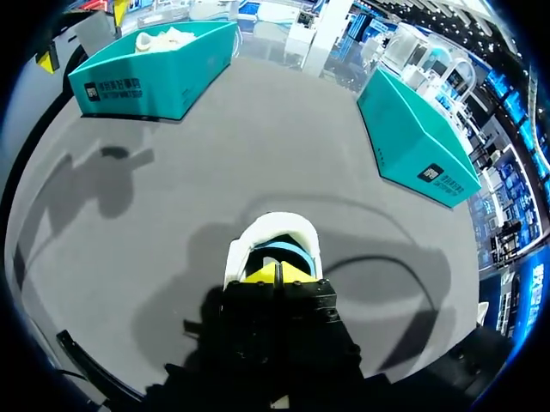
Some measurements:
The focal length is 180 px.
Question: does point 410,96 sit further than 0.19 m away from the lens
1: No
2: Yes
Answer: 2: Yes

Question: For this image, determine the depth of point 222,267.
1: 0.092 m
2: 0.197 m
3: 0.043 m
4: 0.425 m
Answer: 2: 0.197 m

Question: Quick one: depth of point 394,269?
1: 0.096 m
2: 0.155 m
3: 0.060 m
4: 0.248 m
Answer: 4: 0.248 m

Question: What's the distance from my viewpoint to point 406,320?
1: 0.324 m
2: 0.206 m
Answer: 2: 0.206 m

Question: Depth of point 178,223 from the viewer?
1: 0.145 m
2: 0.101 m
3: 0.206 m
4: 0.295 m
Answer: 3: 0.206 m

Question: How far off is point 337,234 from whoever took this picture?
1: 0.253 m
2: 0.125 m
Answer: 1: 0.253 m

Question: Estimate the camera's range to point 380,296.
1: 0.132 m
2: 0.371 m
3: 0.079 m
4: 0.221 m
Answer: 4: 0.221 m

